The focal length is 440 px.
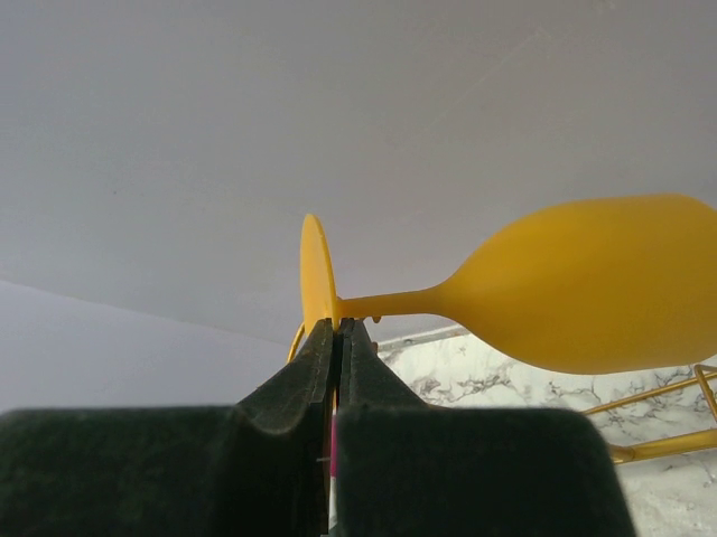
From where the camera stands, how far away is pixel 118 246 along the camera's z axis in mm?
608

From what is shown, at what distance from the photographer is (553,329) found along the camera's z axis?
14.6 cm

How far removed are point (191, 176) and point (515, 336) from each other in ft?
1.14

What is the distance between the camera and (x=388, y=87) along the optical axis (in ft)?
0.86

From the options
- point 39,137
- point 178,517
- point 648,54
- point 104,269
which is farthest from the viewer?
point 104,269

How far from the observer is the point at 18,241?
2.104 feet

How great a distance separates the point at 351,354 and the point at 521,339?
0.07m

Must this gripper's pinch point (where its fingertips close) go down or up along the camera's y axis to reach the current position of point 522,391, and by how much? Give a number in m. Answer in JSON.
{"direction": "down", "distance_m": 0.125}

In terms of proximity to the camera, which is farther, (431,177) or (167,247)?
(167,247)

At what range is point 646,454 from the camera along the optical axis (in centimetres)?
34.7

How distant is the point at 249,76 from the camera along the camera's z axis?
274 millimetres

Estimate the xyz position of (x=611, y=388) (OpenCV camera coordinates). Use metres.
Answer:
(0.247, 0.116, 0.432)

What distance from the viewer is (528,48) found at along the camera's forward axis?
0.22 m

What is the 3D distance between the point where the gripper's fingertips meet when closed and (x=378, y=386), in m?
0.06

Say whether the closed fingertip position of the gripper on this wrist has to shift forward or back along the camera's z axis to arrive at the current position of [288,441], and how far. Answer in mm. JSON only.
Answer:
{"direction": "back", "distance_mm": 105}

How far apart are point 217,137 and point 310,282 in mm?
219

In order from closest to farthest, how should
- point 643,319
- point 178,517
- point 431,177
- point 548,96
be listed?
point 178,517 < point 643,319 < point 548,96 < point 431,177

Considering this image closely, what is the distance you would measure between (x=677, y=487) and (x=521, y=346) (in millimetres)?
326

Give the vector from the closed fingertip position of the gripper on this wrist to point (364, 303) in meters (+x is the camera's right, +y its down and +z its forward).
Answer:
(0.007, -0.008, 0.007)

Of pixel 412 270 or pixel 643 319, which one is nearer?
pixel 643 319

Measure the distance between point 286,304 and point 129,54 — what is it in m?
0.53

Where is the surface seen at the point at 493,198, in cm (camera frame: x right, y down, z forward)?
(10.6, -5.9, 35.2)

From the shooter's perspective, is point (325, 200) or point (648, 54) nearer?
point (648, 54)

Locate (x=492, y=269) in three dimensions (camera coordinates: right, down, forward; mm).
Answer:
(47, -1, 157)

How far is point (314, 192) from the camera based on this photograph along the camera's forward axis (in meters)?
0.39

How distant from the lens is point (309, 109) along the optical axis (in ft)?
0.96

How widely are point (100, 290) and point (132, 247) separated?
30.7 cm
